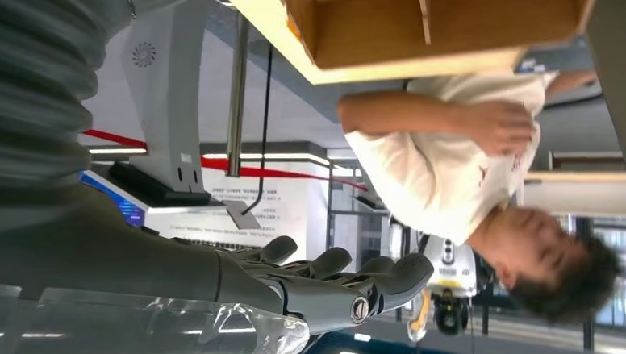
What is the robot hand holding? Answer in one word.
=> Nothing
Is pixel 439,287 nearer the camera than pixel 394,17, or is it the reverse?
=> pixel 394,17
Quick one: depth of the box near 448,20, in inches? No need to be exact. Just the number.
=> 10
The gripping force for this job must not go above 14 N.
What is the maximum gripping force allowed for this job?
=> The maximum gripping force allowed is 14 N.
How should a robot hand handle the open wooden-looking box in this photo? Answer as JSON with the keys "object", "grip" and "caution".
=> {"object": "open wooden-looking box", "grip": "hold it firmly by its outer walls", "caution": "keep it level and move slowly, as a person is close by"}
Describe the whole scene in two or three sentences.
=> The view is upside down and shows a dark robotic hand in an indoor space, with a tan, open box nearby. A dark-haired person in a white T-shirt is close to the box. Behind them are a white panel with writing, lights and some equipment.
